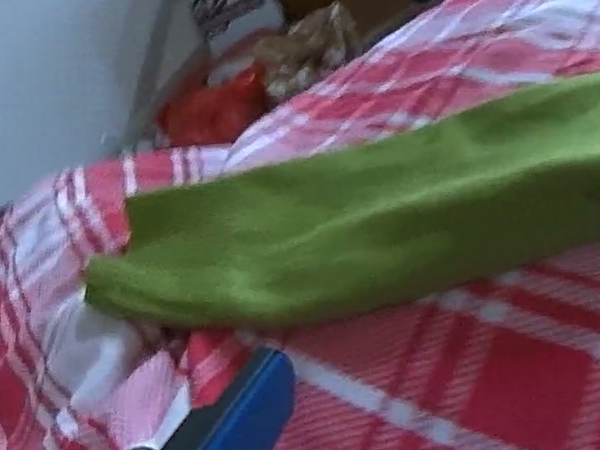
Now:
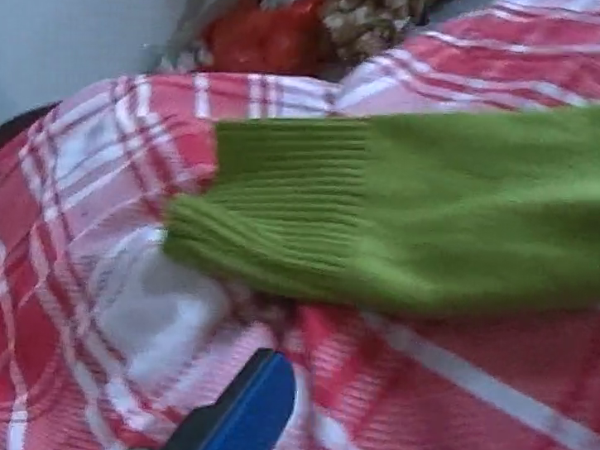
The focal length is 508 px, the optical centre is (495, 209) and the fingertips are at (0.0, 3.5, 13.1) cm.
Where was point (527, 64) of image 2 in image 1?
[388, 99]
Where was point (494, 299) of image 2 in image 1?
[329, 303]
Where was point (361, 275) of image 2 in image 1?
[233, 301]
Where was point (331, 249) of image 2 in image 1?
[211, 284]
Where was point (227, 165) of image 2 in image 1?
[137, 230]
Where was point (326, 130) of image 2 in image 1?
[209, 190]
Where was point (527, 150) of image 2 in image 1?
[366, 175]
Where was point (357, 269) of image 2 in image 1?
[231, 297]
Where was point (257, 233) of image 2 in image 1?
[155, 280]
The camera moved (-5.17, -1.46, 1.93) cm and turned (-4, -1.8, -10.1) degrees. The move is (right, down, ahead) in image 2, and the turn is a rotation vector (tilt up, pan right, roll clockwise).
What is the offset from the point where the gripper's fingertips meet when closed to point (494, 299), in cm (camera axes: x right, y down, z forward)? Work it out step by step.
In image 1: (329, 303)
Lens distortion: small
Corrected for the turn = (329, 303) rotated by (4, 1.8, 10.1) degrees = (337, 238)
Shift in x = 337 - 494 = -157 px
Pixels from centre = 337 - 495 = -158 px
Depth = (focal length × move right - pixels from centre × move ahead) / shift = (508 × (-5.17) - (-158) × 1.93) / (-157) = (-2626.36 - (-304.94)) / (-157) = -2321.42 / (-157) = 14.8 cm
Right of the camera = (x - centre x) × depth / focal length = (494 - 495) × 14.8 / 508 = 0.0 cm
Down from the camera = (y - centre y) × depth / focal length = (299 - 209) × 14.8 / 508 = 2.6 cm
From the fingertips = (right, down, depth) - fingertips = (0.0, 2.6, 14.8) - (0.0, 3.5, 13.1) = (0.0, -0.9, 1.7) cm
Would the fingertips close on that exact spot? no
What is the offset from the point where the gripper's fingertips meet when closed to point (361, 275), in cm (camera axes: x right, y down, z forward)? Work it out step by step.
In image 1: (233, 301)
Lens distortion: too large to triangulate
Estimated depth ≈ 14.2 cm
Right of the camera ≈ -3.9 cm
Down from the camera ≈ 1.9 cm
From the fingertips = (right, down, depth) - fingertips = (-3.9, 1.9, 14.2) - (0.0, 3.5, 13.1) = (-3.9, -1.6, 1.1) cm
Would the fingertips close on that exact spot? no
